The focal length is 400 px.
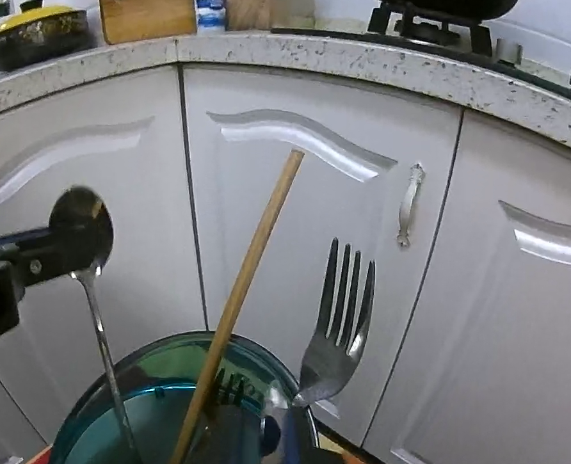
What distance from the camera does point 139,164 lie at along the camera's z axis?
2.060ft

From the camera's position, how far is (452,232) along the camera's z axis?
1.431ft

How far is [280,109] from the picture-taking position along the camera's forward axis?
0.53 meters

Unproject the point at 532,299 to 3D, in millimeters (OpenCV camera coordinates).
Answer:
(286, 61, 388)

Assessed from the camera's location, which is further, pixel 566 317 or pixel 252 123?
pixel 252 123

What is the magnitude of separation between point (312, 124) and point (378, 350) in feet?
1.14

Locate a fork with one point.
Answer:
(341,320)

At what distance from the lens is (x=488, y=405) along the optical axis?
47.1cm

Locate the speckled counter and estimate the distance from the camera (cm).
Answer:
(315, 57), 43.5 cm

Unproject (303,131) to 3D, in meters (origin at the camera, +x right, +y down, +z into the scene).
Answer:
(0.025, -0.137, 0.523)

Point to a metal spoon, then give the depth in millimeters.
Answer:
(88,237), 154 millimeters

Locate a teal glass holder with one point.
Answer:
(98, 429)

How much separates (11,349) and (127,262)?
0.857 feet

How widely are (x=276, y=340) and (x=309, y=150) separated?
401 millimetres

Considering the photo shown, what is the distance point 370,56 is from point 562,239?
277 millimetres

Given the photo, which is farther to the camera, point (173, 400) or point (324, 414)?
point (324, 414)

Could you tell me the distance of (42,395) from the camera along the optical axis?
1.918ft

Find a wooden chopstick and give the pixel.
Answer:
(235, 301)

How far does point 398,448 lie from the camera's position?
0.63 m

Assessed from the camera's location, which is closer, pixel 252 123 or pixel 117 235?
pixel 252 123

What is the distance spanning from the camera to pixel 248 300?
0.77 m

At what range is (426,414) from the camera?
558mm
